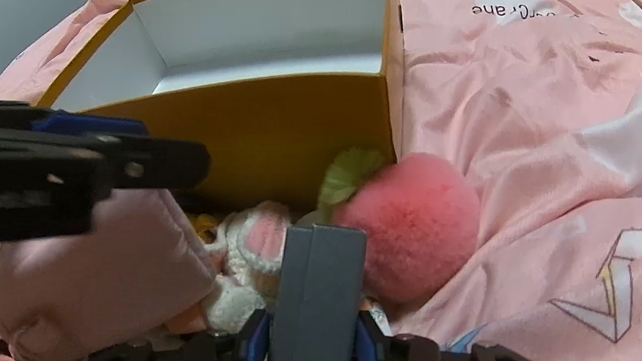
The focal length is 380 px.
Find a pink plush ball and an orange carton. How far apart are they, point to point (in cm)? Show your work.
Pink plush ball: pixel (414, 234), depth: about 18.0 cm
Orange carton: pixel (269, 135), depth: about 20.4 cm
Gap across the image: about 9.3 cm
Depth gap = 20.4 - 18.0 = 2.4 cm
Distance = sqrt(gap across the image^2 + depth gap^2) = sqrt(9.3^2 + 2.4^2) = 9.6 cm
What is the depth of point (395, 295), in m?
0.193
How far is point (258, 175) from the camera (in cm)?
23.8
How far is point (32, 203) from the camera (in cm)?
6.9
